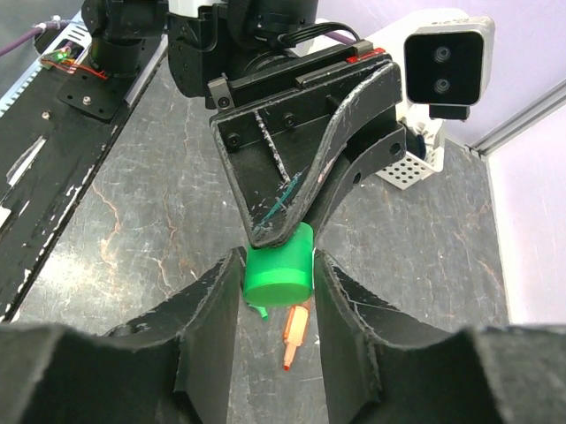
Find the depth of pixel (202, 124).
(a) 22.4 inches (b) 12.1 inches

a

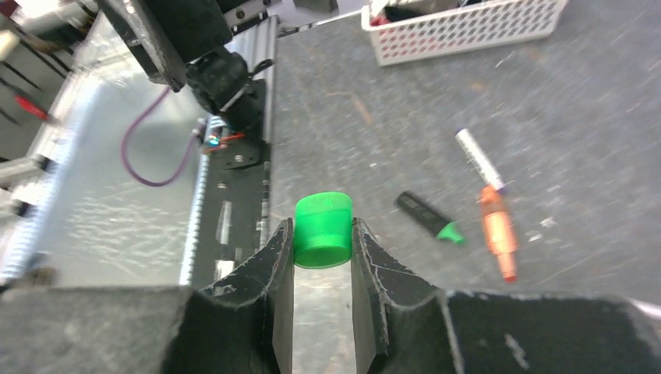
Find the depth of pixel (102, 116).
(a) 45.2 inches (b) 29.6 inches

b

